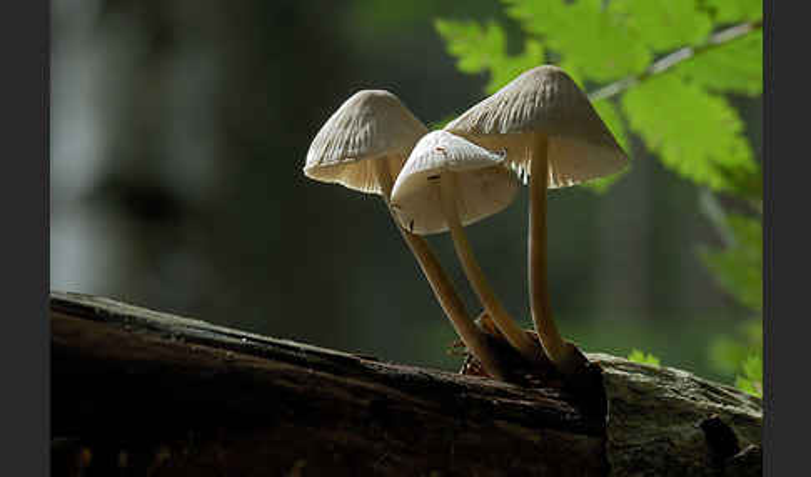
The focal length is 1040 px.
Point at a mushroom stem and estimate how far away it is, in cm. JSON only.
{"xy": [539, 259], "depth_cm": 22.4}
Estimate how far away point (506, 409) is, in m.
0.213
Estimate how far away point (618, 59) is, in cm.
32.3
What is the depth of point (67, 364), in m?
0.187
